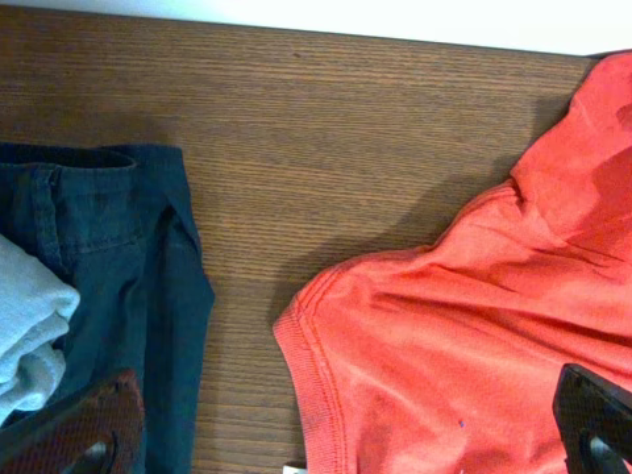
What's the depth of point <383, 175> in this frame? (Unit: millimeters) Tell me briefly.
The depth is 246 mm.
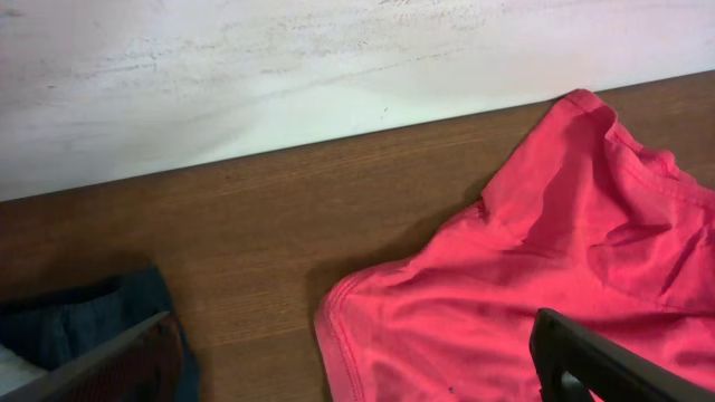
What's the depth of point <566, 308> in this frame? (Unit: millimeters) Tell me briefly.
The depth is 276 mm.
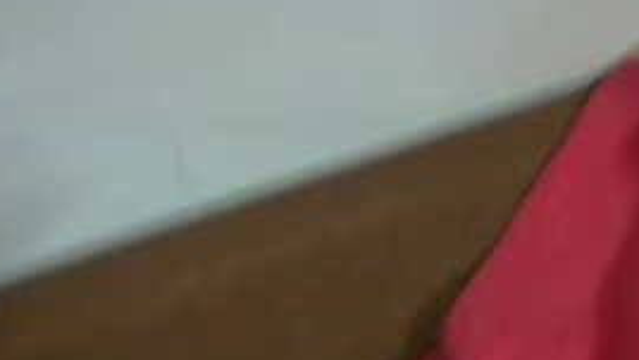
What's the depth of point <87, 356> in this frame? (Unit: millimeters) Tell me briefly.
The depth is 284 mm.
